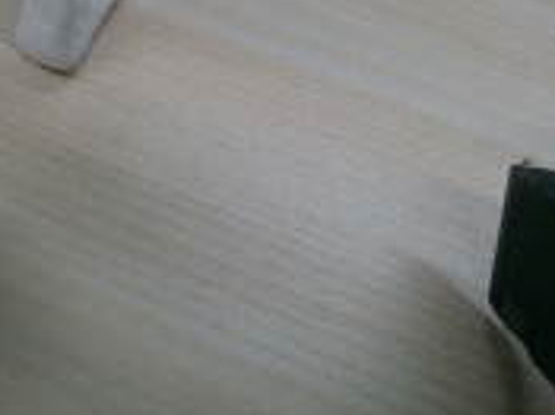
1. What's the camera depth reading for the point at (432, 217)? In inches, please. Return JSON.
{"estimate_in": 4.7}
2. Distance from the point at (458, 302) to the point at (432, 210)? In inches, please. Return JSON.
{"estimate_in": 0.6}
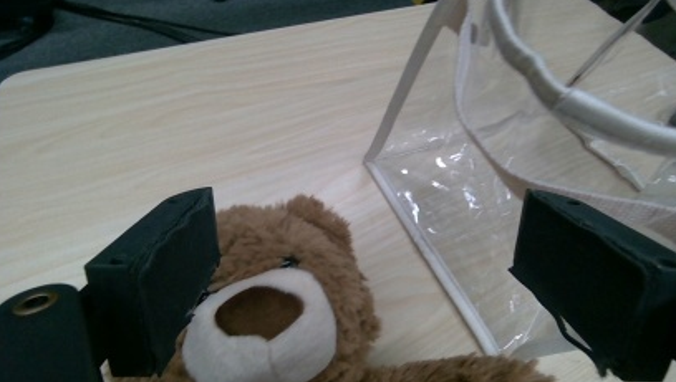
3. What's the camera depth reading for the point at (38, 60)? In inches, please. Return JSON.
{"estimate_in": 49.8}
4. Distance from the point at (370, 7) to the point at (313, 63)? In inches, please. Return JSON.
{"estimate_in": 56.4}
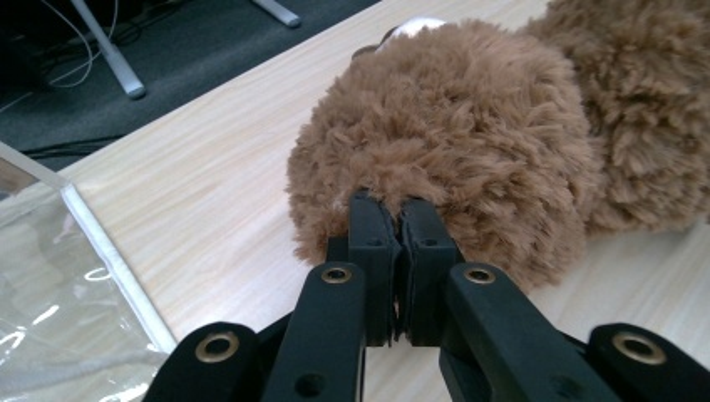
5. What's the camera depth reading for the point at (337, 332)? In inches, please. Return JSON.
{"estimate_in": 2.3}
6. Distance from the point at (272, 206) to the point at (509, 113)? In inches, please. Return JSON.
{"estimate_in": 7.5}
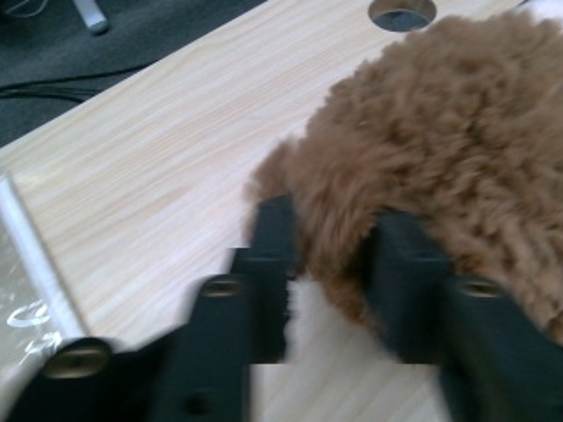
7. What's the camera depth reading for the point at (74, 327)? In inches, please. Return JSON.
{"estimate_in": 7.8}
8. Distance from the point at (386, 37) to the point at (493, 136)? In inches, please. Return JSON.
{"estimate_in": 7.9}
